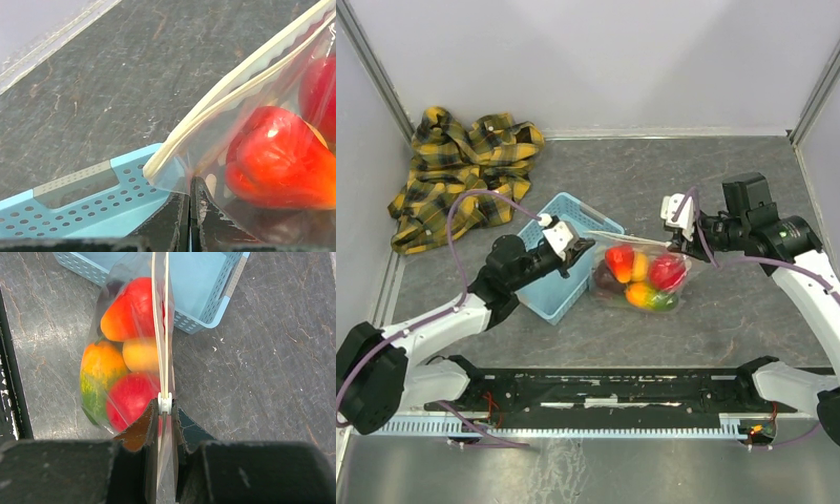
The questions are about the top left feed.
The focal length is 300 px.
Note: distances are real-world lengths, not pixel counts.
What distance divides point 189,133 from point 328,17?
0.10 meters

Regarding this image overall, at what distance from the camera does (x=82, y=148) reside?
0.44m

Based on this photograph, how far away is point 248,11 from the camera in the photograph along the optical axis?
58.4 centimetres

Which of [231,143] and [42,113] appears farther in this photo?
[42,113]

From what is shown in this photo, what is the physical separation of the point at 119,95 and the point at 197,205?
1.351 ft

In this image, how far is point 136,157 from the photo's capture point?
11.89 inches

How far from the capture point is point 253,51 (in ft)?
1.65

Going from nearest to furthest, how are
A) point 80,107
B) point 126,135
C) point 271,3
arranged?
point 126,135, point 80,107, point 271,3

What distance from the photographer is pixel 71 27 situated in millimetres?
656

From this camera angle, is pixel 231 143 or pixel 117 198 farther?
pixel 117 198

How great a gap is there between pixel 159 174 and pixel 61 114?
1.347ft

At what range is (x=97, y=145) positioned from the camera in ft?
1.43

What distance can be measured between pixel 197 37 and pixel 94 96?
0.22 metres

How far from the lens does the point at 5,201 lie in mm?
299

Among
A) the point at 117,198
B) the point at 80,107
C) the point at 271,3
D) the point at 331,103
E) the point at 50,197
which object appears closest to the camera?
the point at 331,103

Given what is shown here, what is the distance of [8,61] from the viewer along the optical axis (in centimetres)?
58.7

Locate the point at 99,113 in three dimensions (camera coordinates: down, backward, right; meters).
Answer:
(-0.019, -0.479, -0.105)

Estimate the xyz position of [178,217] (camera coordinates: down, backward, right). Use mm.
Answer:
(28, -92, 3)

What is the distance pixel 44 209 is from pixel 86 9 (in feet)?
1.64

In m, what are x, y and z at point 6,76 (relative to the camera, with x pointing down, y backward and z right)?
(-0.090, -0.580, -0.292)

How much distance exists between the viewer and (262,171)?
0.16 meters

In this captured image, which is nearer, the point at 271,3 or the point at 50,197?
the point at 50,197

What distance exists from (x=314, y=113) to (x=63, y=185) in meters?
0.24
